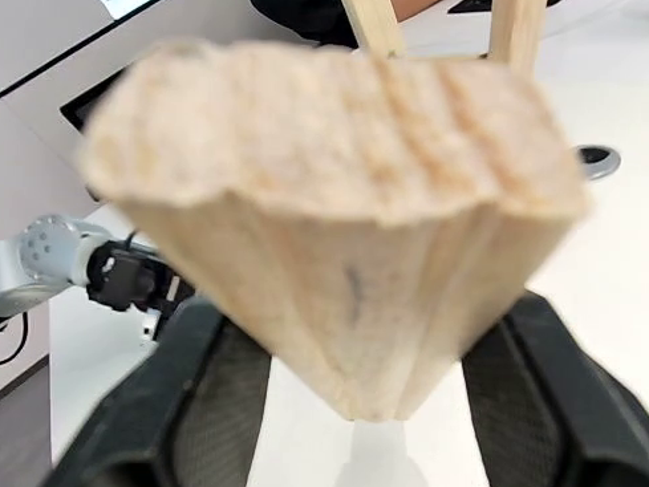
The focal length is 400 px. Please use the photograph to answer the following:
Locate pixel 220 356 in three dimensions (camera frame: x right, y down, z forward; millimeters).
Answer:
(-16, 18, 64)

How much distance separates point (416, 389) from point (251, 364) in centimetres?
4.3

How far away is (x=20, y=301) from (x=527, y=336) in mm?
422

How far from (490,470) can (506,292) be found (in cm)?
3.7

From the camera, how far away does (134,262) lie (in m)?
0.335

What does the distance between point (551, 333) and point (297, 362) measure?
48 millimetres

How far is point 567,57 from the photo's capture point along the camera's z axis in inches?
20.55

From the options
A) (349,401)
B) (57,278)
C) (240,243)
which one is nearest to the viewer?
(240,243)

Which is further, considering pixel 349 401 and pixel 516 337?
pixel 349 401

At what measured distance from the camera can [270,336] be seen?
70mm

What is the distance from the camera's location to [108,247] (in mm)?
345

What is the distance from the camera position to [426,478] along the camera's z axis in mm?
242

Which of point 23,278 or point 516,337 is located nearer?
point 516,337

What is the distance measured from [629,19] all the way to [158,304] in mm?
670

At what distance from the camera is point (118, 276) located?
0.333 m

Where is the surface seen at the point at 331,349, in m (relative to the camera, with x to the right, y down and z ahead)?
(0.001, 0.019, 0.070)

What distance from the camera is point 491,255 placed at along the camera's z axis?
0.175 feet

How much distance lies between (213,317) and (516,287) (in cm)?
4.9

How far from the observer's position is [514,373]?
6.0cm

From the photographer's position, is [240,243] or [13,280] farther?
[13,280]

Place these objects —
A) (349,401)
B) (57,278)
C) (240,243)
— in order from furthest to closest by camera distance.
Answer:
(57,278) → (349,401) → (240,243)

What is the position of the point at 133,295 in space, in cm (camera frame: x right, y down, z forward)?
(-15.5, 4.3, 33.7)

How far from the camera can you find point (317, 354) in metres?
0.074
